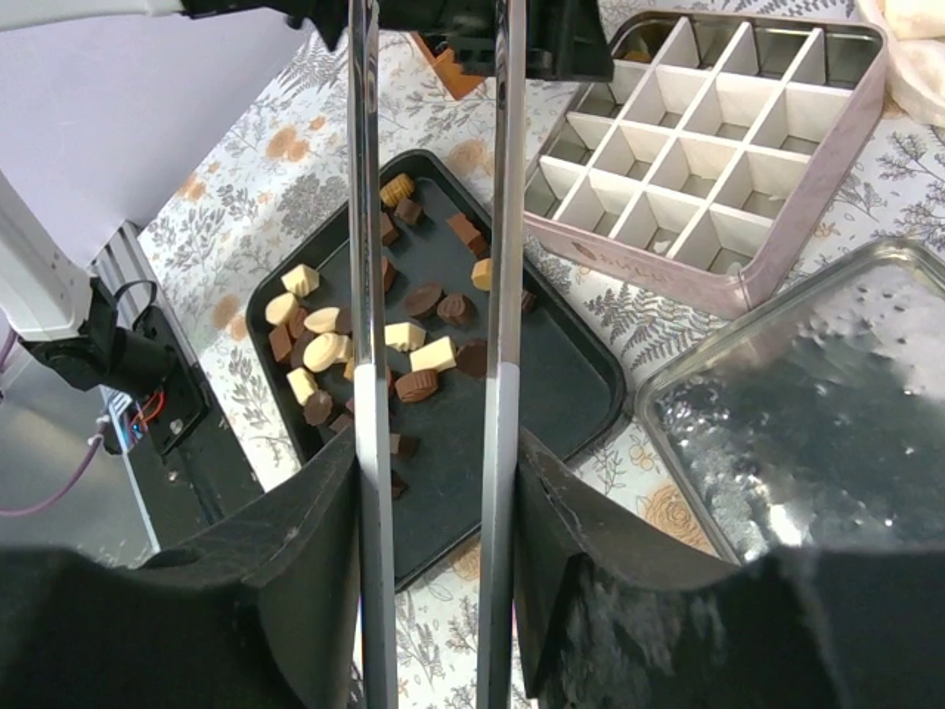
The gap from the gripper tips to the mottled metal tray at (855, 420) is around 30.5 cm.
The black tray at (572, 372) sits 31.4 cm from the gripper's fingertips.
